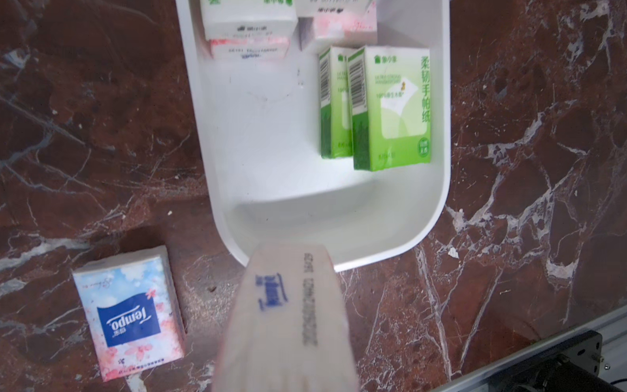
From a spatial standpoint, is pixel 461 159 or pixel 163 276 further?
pixel 461 159

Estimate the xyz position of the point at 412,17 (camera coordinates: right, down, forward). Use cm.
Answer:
(6.8, -11.7, 20.0)

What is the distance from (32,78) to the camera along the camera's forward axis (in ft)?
0.50

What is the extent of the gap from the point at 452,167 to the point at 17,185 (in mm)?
359

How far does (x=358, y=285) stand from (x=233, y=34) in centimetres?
21.8

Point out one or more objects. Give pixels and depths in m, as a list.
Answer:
- storage box (441, 200): 0.197 m

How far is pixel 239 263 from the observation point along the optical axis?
213 millimetres

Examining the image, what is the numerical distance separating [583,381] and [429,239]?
0.870 feet

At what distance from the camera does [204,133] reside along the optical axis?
136 millimetres

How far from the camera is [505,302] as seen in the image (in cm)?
34.2

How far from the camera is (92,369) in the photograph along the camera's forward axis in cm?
17.8

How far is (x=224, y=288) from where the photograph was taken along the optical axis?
0.21 metres

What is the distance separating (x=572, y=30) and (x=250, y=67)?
1.209ft

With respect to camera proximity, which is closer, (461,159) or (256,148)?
(256,148)

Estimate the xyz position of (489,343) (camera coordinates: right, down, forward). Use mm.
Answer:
(214, 169, 339)

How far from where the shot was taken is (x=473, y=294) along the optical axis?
32.0 centimetres

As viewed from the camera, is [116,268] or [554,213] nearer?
[116,268]

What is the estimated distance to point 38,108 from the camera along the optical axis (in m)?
0.15
